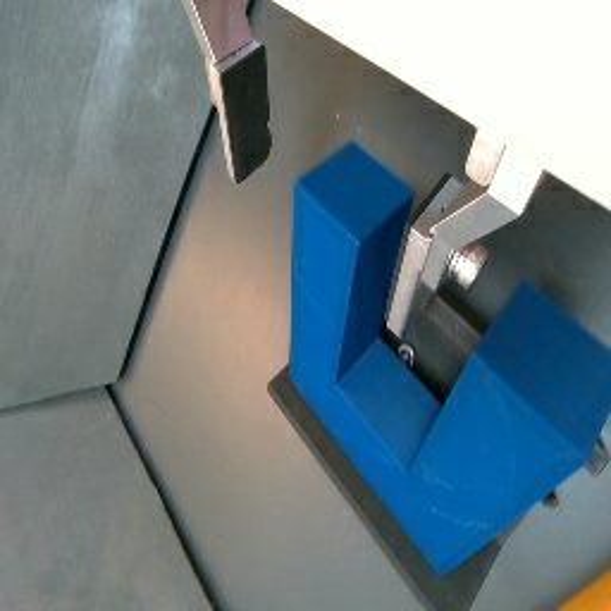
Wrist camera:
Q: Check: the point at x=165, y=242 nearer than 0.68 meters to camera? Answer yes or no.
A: yes
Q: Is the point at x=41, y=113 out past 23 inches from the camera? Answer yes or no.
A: no
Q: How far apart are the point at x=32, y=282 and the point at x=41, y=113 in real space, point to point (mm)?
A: 102 millimeters
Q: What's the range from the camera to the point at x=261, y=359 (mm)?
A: 256 millimeters
